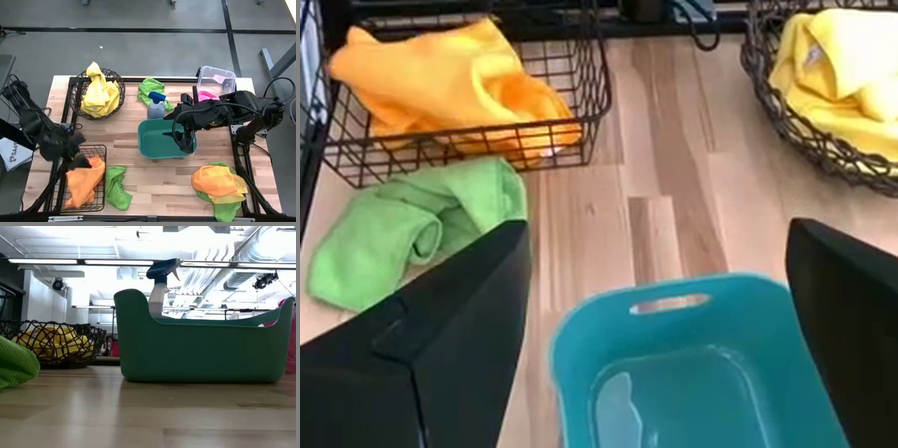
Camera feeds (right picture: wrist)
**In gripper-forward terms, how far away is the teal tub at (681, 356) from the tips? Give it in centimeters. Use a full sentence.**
Along where the gripper points, the separation between its tips and the teal tub at (681, 356) is 30.4 cm.

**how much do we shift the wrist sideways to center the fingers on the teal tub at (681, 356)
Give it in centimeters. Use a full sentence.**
With respect to the gripper tips, the lateral displacement of the teal tub at (681, 356) is 4.7 cm right.

